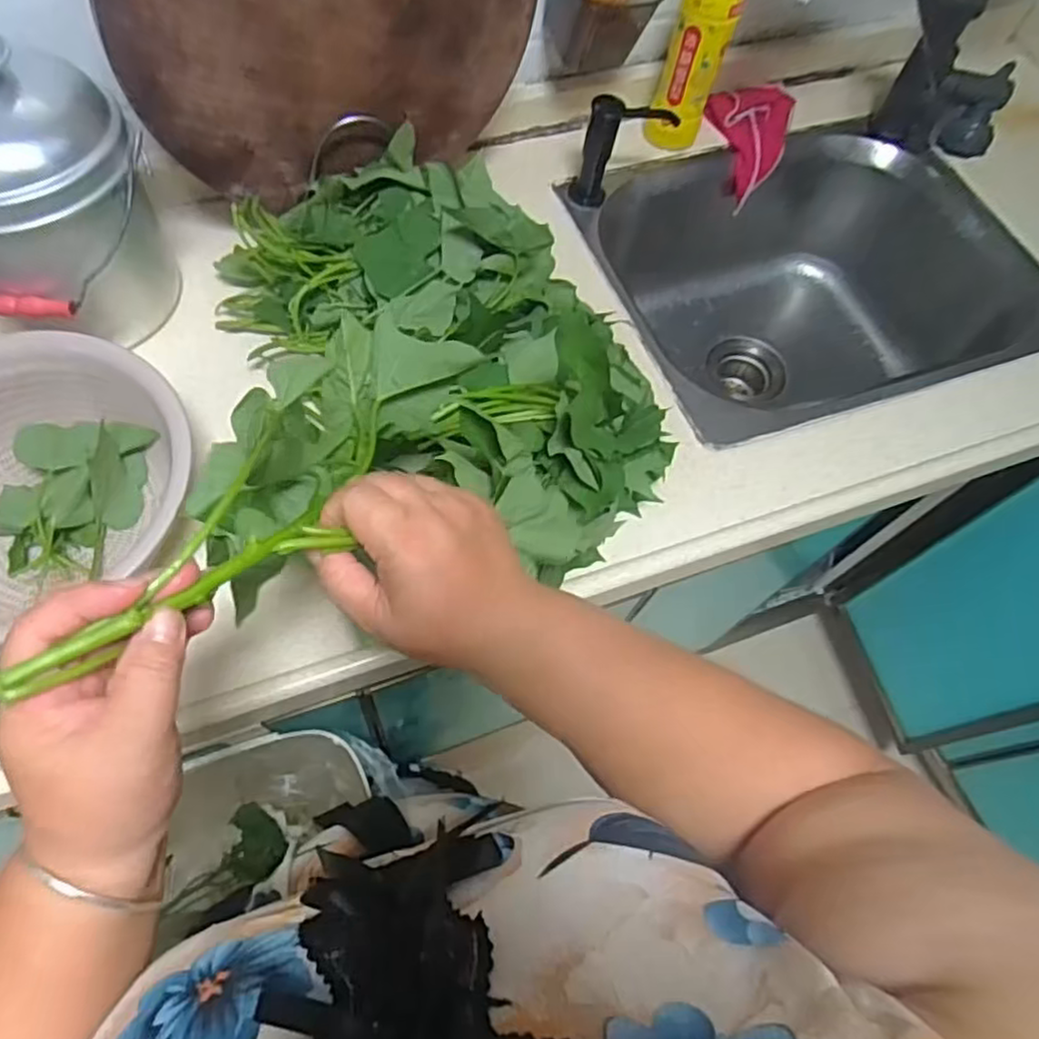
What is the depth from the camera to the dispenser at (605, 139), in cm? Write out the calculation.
Edges: (616, 97), (585, 208)
True span across the view ≈ 13.2 cm
Apparent span = √((616 - 585)² + (208 - 97)²) = 115 px
Focal length ≈ 700 px
Depth = focal length · true span / apparent span = 700 · 13.2 / 115 = 80.3 cm
